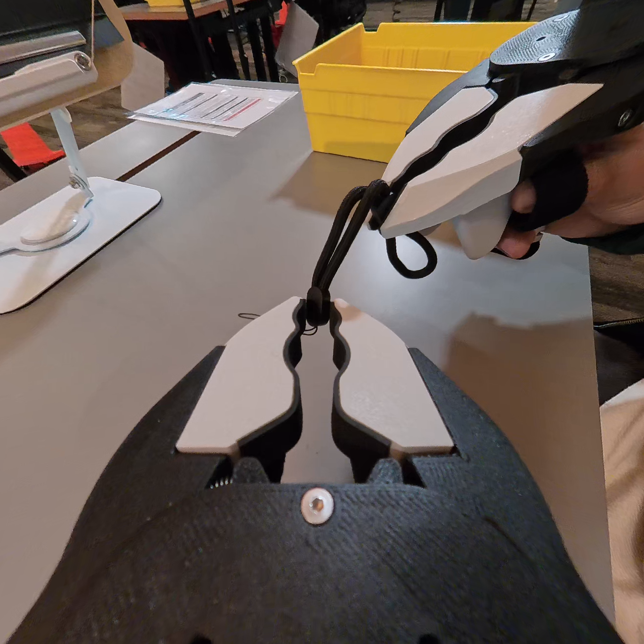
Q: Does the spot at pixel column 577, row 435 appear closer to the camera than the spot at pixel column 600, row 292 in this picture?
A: Yes
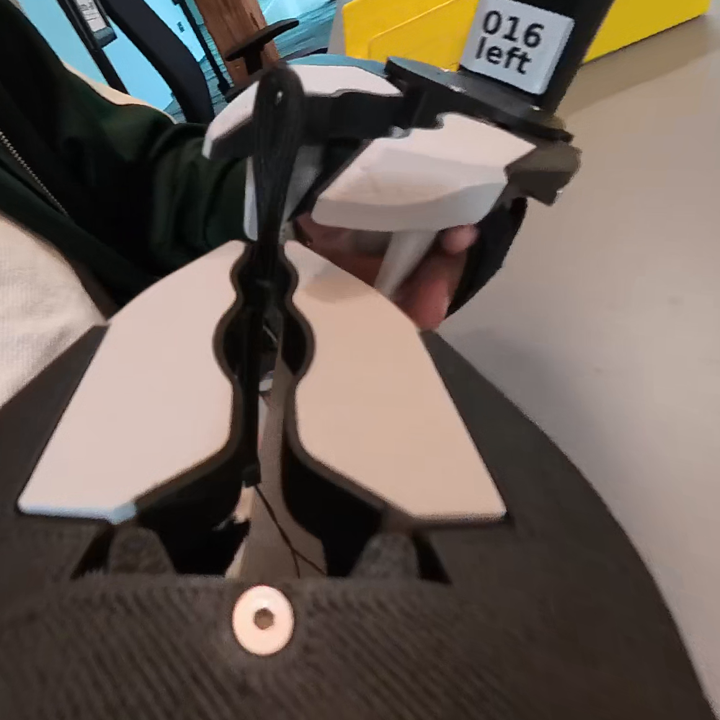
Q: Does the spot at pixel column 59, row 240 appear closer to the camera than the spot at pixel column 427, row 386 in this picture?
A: No
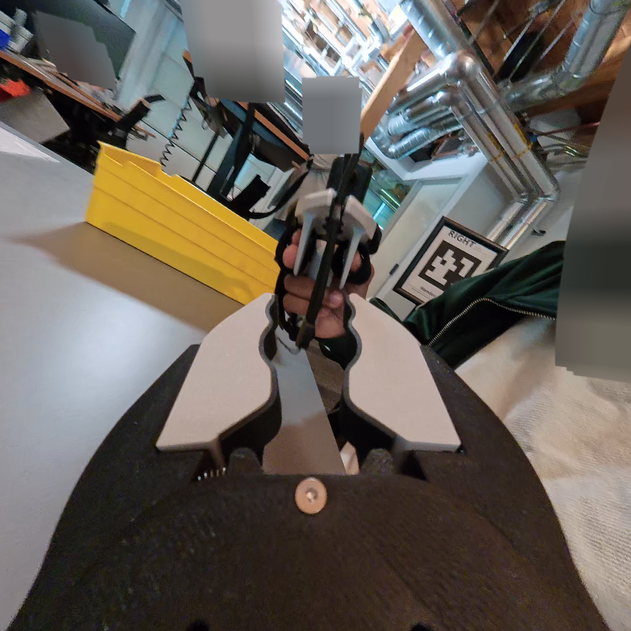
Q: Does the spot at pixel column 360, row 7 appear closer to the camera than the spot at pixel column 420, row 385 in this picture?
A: No
